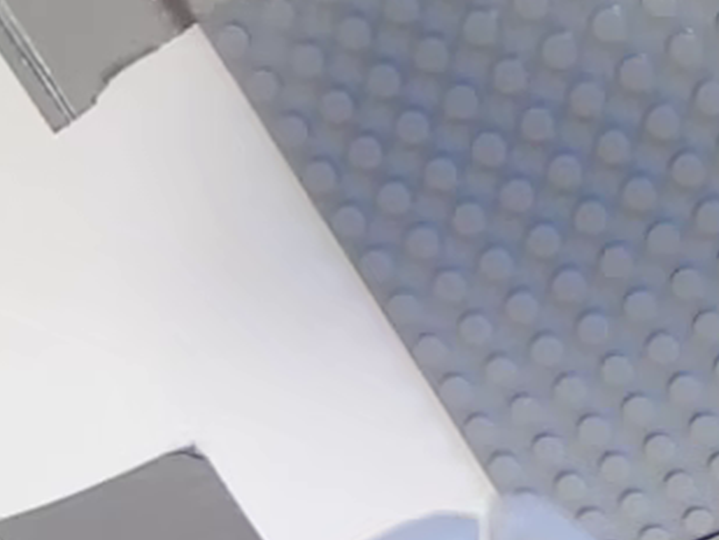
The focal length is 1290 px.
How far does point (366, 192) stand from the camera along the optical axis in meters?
0.192

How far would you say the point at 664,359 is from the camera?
19.3 cm

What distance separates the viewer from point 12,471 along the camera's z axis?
8.98 inches

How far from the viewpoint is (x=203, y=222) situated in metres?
0.200

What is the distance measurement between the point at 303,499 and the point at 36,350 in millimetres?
53

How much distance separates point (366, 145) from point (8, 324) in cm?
7.3

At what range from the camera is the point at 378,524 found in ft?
0.714

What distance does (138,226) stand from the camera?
203 mm

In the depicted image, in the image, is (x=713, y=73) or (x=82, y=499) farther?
(x=82, y=499)

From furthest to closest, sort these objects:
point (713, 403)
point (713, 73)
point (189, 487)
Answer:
point (189, 487)
point (713, 403)
point (713, 73)

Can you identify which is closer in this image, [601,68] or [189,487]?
[601,68]

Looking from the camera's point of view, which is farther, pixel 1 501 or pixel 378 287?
pixel 1 501

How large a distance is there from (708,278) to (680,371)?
0.017 meters

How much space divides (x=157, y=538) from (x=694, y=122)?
121 mm

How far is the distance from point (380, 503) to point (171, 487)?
3.8 cm

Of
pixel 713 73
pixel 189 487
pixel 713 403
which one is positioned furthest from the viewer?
pixel 189 487

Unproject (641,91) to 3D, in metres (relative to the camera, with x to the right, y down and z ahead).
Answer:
(0.040, -0.025, 0.178)

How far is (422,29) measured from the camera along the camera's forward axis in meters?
0.180

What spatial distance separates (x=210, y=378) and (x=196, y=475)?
2.0cm

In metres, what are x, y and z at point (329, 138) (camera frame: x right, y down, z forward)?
(-0.004, -0.019, 0.190)

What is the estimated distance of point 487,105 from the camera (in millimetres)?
183

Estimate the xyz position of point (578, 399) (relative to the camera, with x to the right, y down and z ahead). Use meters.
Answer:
(0.034, 0.020, 0.199)

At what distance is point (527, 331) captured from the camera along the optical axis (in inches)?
7.74
